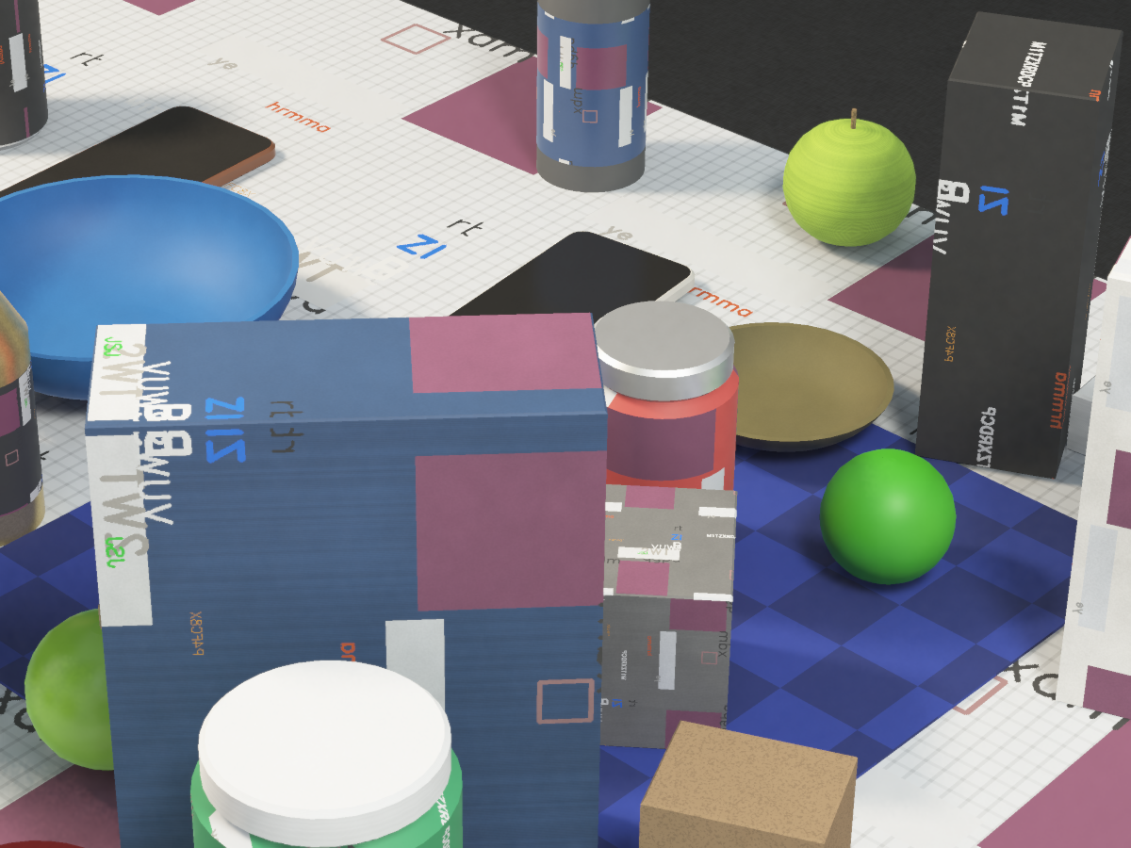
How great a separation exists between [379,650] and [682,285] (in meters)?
0.49

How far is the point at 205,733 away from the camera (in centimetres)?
95.9

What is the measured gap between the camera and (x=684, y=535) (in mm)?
1187

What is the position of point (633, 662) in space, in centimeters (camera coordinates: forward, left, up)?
(117.1, -2.6, -9.1)

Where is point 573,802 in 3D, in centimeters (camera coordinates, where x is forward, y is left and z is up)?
(107.8, -0.3, -13.3)

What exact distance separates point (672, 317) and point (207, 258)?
31.5 centimetres

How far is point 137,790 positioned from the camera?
3.482 ft

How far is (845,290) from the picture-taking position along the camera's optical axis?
1499mm

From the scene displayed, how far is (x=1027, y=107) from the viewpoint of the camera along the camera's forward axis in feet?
4.16

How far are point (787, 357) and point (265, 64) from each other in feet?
1.39

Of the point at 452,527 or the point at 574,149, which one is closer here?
the point at 452,527

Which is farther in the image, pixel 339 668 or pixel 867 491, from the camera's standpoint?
pixel 867 491

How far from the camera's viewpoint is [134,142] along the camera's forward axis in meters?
1.60

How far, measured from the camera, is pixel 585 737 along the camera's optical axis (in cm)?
106.3

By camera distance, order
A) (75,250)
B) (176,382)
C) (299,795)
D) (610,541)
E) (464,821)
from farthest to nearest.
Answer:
(75,250) > (610,541) > (464,821) > (176,382) > (299,795)

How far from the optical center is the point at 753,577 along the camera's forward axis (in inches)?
50.86

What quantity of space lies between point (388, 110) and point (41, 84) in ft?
0.61
